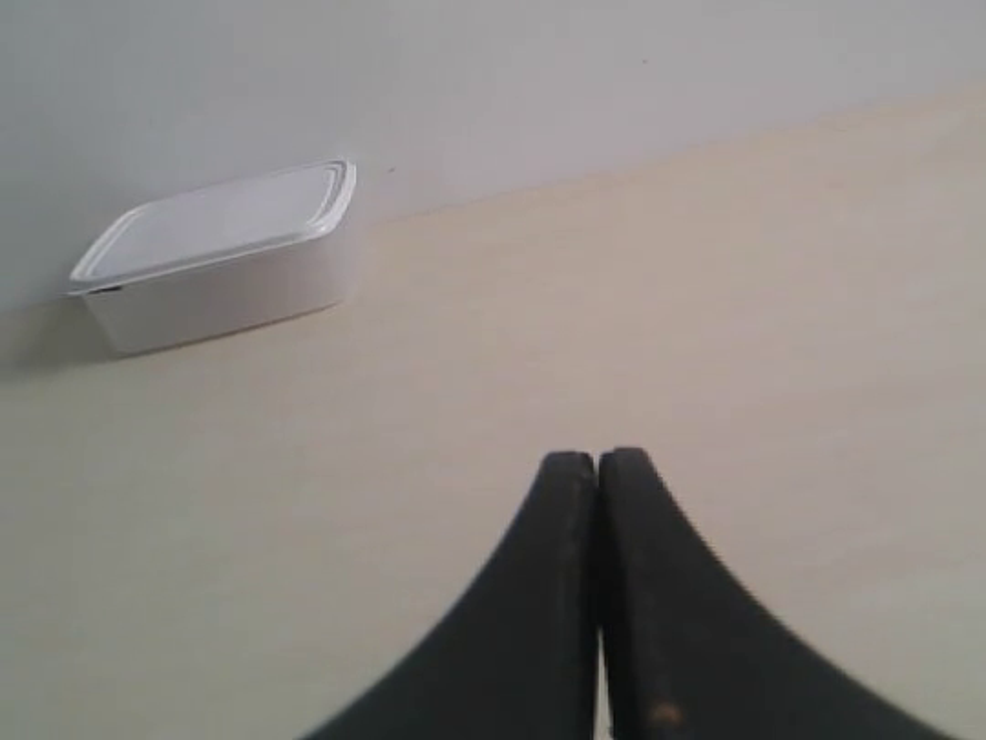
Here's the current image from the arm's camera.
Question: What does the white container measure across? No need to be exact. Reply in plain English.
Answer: My estimate is 18 cm.

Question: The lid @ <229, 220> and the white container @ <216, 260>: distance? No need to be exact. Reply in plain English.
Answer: It comes to 5 cm.

